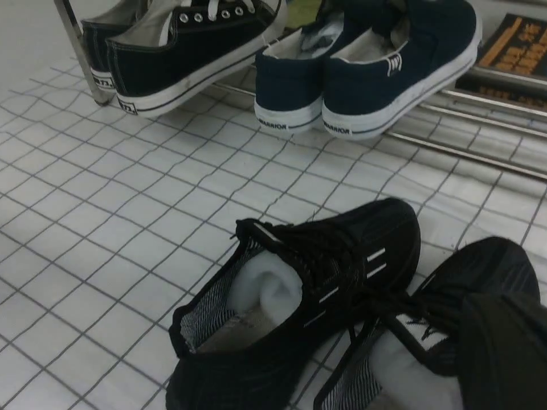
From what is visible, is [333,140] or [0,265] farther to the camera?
[333,140]

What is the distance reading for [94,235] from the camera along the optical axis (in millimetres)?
553

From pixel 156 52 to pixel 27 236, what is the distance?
24.2 centimetres

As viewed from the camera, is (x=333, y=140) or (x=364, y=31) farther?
(x=333, y=140)

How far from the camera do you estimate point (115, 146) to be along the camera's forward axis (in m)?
0.682

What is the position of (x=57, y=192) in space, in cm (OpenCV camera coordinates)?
(-25.6, -1.4, 61.8)

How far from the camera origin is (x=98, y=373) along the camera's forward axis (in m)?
0.420

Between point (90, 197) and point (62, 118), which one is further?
point (62, 118)

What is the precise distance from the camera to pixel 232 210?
1.845ft

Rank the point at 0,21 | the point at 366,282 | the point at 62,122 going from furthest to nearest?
the point at 0,21 > the point at 62,122 > the point at 366,282

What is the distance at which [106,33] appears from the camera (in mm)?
587

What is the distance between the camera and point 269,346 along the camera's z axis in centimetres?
34.2

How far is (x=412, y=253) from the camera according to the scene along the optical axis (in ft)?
1.406

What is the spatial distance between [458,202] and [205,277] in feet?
0.859

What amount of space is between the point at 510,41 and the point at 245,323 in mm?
525

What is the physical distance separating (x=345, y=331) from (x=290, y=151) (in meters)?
0.267

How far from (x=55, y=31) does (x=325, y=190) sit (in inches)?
25.02

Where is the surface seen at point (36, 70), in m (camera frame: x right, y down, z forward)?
(-0.400, -0.227, 0.885)

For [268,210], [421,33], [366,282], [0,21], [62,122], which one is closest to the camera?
[366,282]

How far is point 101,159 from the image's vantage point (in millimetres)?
662

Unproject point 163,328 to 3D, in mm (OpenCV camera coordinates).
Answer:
(-95, 107, 447)

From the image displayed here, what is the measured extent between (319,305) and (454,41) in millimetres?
281

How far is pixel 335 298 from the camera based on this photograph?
370mm
